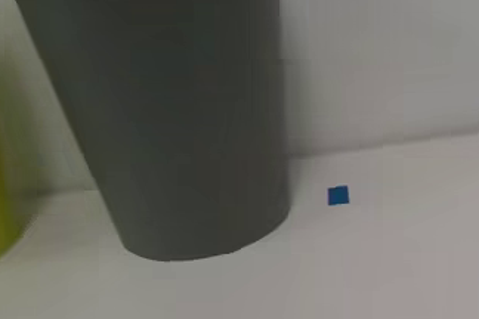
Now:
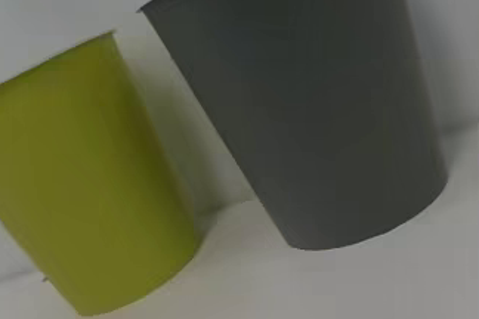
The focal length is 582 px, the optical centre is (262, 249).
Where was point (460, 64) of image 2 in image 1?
[311, 97]
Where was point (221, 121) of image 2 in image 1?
[75, 112]
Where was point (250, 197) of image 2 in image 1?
[83, 189]
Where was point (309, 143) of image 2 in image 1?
[169, 154]
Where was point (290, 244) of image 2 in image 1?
[127, 248]
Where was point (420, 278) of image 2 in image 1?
[264, 306]
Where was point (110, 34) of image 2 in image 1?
out of view
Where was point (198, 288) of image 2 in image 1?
[19, 284]
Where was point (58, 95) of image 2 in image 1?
out of view
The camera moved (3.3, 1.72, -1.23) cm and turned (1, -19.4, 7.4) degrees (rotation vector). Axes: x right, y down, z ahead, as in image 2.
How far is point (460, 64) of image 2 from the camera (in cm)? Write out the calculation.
In image 1: (311, 97)
Lens distortion: small
Corrected for the turn = (311, 97) rotated by (-1, 19.4, -7.4) degrees = (500, 76)
Parallax in x = 500 − 460 = 40 px
Pixels from centre = 500 − 262 = 238 px
Depth = (focal length × move right − pixels from centre × move ahead) / parallax = (582 × 3.3 − 238 × (-1.23)) / 40 = (1920.6 − (-292.74)) / 40 = 2213.34 / 40 = 55.3 cm
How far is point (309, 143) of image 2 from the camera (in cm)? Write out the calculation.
In image 1: (169, 154)
Lens distortion: small
Corrected for the turn = (169, 154) rotated by (-1, 19.4, -7.4) degrees = (357, 164)
Parallax in x = 357 − 309 = 48 px
Pixels from centre = 357 − 262 = 95 px
Depth = (focal length × move right − pixels from centre × move ahead) / parallax = (582 × 3.3 − 95 × (-1.23)) / 48 = (1920.6 − (-116.85)) / 48 = 2037.45 / 48 = 42.4 cm
